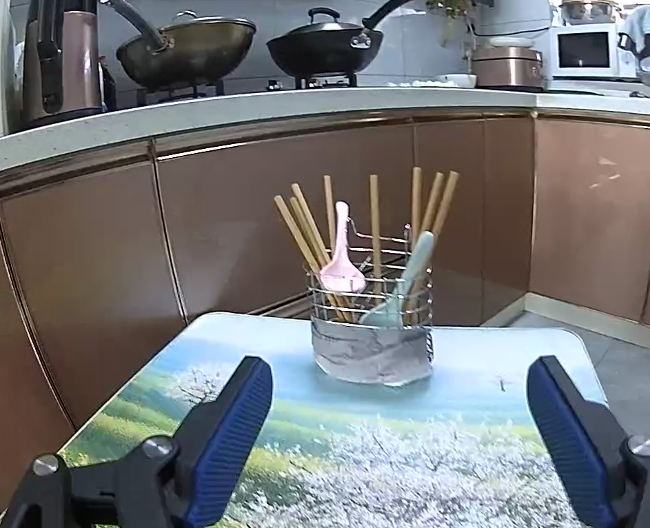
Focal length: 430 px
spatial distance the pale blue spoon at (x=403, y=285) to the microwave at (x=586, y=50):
1639 mm
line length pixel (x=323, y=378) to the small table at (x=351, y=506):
201 mm
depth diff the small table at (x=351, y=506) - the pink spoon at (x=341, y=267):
-165 mm
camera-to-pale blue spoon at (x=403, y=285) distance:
448 mm
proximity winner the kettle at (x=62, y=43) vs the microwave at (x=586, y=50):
The kettle
